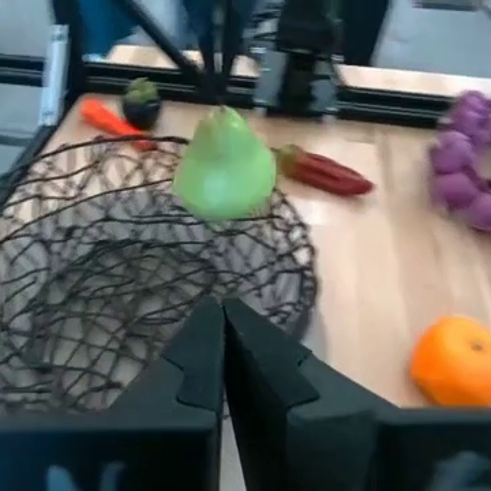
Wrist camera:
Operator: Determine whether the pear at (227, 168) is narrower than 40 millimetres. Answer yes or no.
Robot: no
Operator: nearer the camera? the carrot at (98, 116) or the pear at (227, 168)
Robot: the pear
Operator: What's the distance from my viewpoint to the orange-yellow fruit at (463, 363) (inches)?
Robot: roughly 13.9 inches
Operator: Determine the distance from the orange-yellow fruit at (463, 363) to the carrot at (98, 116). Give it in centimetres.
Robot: roughly 55.5 centimetres
